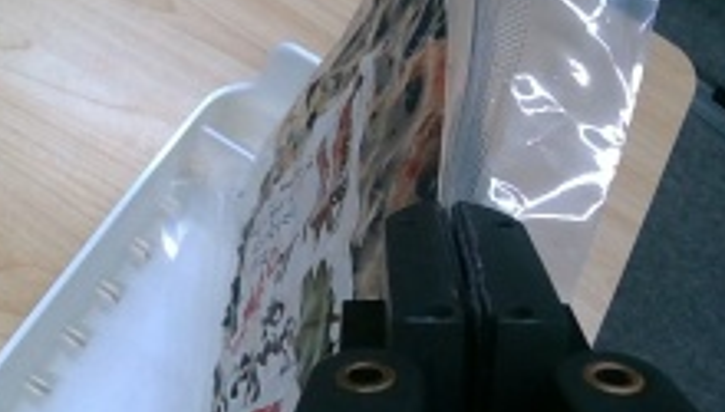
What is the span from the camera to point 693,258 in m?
1.058

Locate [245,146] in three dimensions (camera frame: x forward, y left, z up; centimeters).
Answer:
(35.2, 5.6, 2.9)

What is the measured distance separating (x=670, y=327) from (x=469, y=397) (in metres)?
1.038

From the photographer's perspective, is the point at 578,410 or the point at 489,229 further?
the point at 489,229

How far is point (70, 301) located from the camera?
0.304 meters

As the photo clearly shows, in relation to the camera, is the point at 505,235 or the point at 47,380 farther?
the point at 47,380

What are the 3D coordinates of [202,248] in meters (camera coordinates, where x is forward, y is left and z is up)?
(0.354, 0.078, -0.021)

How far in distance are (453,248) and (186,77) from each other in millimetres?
319

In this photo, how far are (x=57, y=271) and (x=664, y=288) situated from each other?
0.908 m

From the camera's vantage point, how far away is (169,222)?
0.350 meters

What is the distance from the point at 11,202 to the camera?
34.7 centimetres

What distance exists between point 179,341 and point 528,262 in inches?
10.98

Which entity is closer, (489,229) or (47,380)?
(489,229)

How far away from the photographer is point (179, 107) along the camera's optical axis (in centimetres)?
38.2

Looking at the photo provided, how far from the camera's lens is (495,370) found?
0.077 m

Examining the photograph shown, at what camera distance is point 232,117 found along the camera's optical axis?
1.124ft

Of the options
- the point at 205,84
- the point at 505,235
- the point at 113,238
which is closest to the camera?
the point at 505,235

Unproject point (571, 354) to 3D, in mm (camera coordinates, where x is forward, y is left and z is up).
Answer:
(77, -23, -16)

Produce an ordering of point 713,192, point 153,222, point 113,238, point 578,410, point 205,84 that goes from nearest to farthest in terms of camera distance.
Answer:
1. point 578,410
2. point 113,238
3. point 153,222
4. point 205,84
5. point 713,192

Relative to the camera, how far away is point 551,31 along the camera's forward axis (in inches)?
6.61

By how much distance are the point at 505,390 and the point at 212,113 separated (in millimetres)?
277

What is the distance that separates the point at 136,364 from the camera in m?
0.332

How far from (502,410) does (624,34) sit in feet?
0.401
